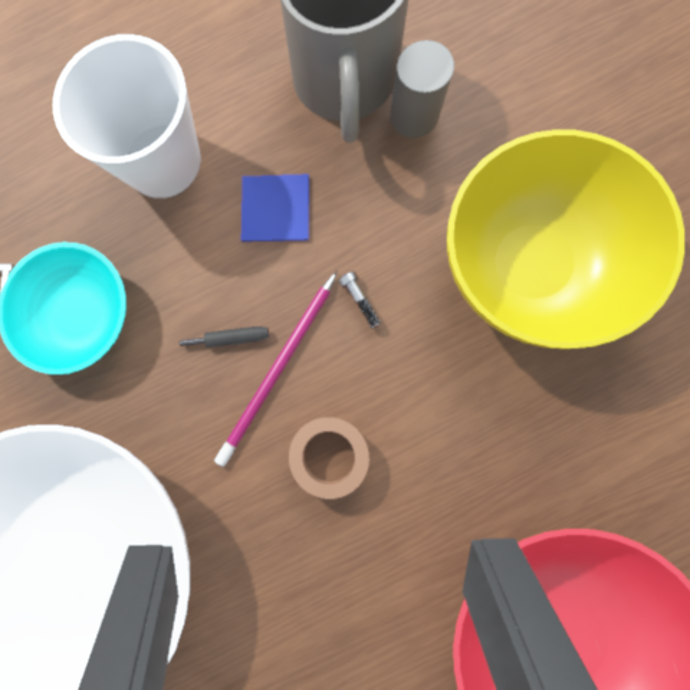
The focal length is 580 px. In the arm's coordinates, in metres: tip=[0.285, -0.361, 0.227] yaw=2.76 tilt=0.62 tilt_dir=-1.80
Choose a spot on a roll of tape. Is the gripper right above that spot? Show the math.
Roll of tape: pixel (328, 486)
Spot straight below the gripper: (335, 484)
Error right in the image ≈ -0.004 m
Error up in the image ≈ -0.001 m
Image right, in the arm's axes = (cos(yaw), sin(yaw)) = (cos(2.76), sin(2.76)) = (-0.928, 0.372)
Image up, in the arm's axes = (-sin(yaw), cos(yaw)) = (-0.372, -0.928)
Move = error right · image right + error up · image up = -0.004 · (-0.928, 0.372) + (-0.001) · (-0.372, -0.928) = (0.004, -0.001) m
Goal = tip + move = (0.285, -0.361) + (0.004, -0.001) = (0.289, -0.362) m
Length of the move = √(0.004² + (-0.001)²) = 0.004 m
Lined up (within 0.02 m)? 0.004 < 0.02, so yes
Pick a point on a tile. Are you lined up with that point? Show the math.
Tile: pixel (275, 207)
Spot straight below the gripper: (335, 484)
Error right in the image ≈ -0.036 m
Error up in the image ≈ 0.183 m
Image right, in the arm's axes = (cos(yaw), sin(yaw)) = (cos(2.76), sin(2.76)) = (-0.928, 0.372)
Image up, in the arm's axes = (-sin(yaw), cos(yaw)) = (-0.372, -0.928)
Move = error right · image right + error up · image up = -0.036 · (-0.928, 0.372) + 0.183 · (-0.372, -0.928) = (-0.035, -0.183) m
Goal = tip + move = (0.285, -0.361) + (-0.035, -0.183) = (0.250, -0.544) m
Length of the move = √((-0.035)² + (-0.183)²) = 0.186 m
Lined up (within 0.02 m)? 0.186 ≥ 0.02, so no
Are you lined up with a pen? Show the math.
Pen: pixel (275, 373)
Spot straight below the gripper: (335, 484)
Error right in the image ≈ -0.037 m
Error up in the image ≈ 0.070 m
Image right, in the arm's axes = (cos(yaw), sin(yaw)) = (cos(2.76), sin(2.76)) = (-0.928, 0.372)
Image up, in the arm's axes = (-sin(yaw), cos(yaw)) = (-0.372, -0.928)
Move = error right · image right + error up · image up = -0.037 · (-0.928, 0.372) + 0.070 · (-0.372, -0.928) = (0.008, -0.079) m
Goal = tip + move = (0.285, -0.361) + (0.008, -0.079) = (0.293, -0.440) m
Length of the move = √(0.008² + (-0.079)²) = 0.079 m
Lined up (within 0.02 m)? 0.079 ≥ 0.02, so no
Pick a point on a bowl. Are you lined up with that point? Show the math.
Bowl: pixel (614, 615)
Spot straight below the gripper: (335, 484)
Error right in the image ≈ 0.159 m
Error up in the image ≈ -0.076 m
Image right, in the arm's axes = (cos(yaw), sin(yaw)) = (cos(2.76), sin(2.76)) = (-0.928, 0.372)
Image up, in the arm's axes = (-sin(yaw), cos(yaw)) = (-0.372, -0.928)
Move = error right · image right + error up · image up = 0.159 · (-0.928, 0.372) + (-0.076) · (-0.372, -0.928) = (-0.119, 0.130) m
Goal = tip + move = (0.285, -0.361) + (-0.119, 0.130) = (0.166, -0.231) m
Length of the move = √((-0.119)² + 0.130²) = 0.176 m
Lined up (within 0.02 m)? 0.176 ≥ 0.02, so no
